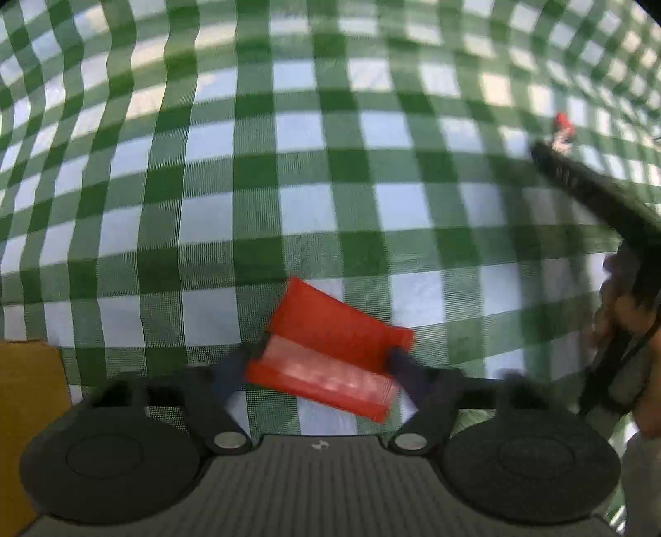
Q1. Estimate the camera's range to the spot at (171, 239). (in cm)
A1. About 16 centimeters

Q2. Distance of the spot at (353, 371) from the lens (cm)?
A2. About 14 centimeters

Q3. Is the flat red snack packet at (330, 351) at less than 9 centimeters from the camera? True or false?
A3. False

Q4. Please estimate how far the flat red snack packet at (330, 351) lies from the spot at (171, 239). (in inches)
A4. About 4 inches

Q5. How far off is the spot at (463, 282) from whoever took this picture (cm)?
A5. About 17 centimeters

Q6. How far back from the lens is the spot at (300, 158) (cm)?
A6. About 18 centimeters

